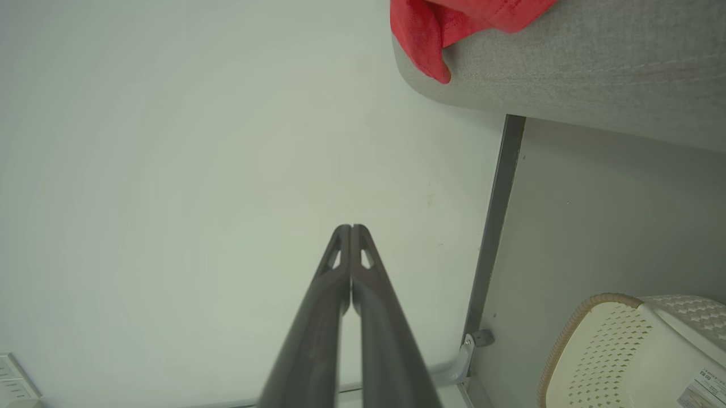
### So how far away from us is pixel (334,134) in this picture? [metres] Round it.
0.59 metres

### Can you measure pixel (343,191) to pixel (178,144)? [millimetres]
336 millimetres

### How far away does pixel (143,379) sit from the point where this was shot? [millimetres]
742 millimetres

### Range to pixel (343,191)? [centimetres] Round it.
65 centimetres

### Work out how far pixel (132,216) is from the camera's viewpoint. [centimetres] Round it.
55 centimetres

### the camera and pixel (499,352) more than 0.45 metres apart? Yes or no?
yes

